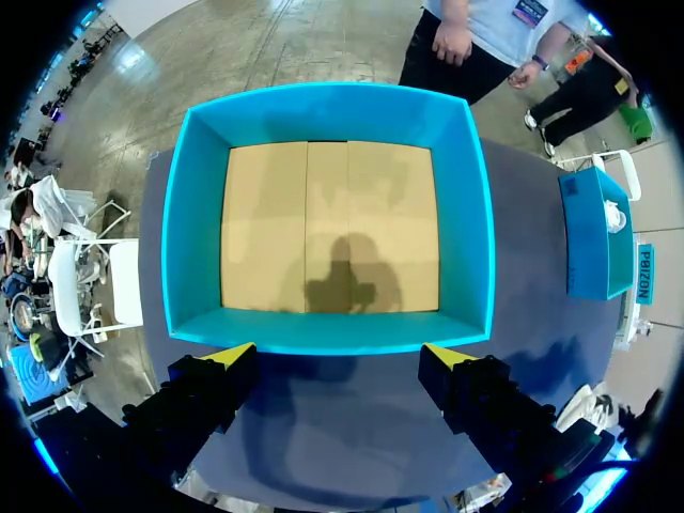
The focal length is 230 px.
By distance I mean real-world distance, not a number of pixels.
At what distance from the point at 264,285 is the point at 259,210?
0.394 ft

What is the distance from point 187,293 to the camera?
24.4cm

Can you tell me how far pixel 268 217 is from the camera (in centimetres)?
33.7

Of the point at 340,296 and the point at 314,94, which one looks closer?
the point at 314,94

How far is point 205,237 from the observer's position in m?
0.29

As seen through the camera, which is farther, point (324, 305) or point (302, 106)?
point (324, 305)

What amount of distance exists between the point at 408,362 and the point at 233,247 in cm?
34.8

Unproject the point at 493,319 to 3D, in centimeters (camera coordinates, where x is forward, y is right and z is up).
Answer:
(34.5, 28.8, -10.8)

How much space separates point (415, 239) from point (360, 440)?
1.299 ft

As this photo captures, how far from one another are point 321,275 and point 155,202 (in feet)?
1.25

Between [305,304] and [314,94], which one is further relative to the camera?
[305,304]

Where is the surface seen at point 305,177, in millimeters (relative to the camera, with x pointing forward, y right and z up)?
(337, -55, 132)

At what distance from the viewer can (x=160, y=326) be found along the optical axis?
34.1 centimetres

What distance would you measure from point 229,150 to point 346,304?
33.5 centimetres

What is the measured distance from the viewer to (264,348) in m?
0.20

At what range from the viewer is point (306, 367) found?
1.125 ft

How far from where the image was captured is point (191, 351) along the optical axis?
0.34 metres

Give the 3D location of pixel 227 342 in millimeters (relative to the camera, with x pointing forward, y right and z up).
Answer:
(202, -116, -83)

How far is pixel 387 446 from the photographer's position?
0.34 metres

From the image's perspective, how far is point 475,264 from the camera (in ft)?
0.77

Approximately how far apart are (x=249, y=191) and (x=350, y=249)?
189 mm

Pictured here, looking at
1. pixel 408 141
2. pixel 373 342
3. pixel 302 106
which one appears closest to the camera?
pixel 373 342

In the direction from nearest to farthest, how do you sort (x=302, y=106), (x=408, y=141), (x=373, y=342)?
(x=373, y=342) < (x=302, y=106) < (x=408, y=141)
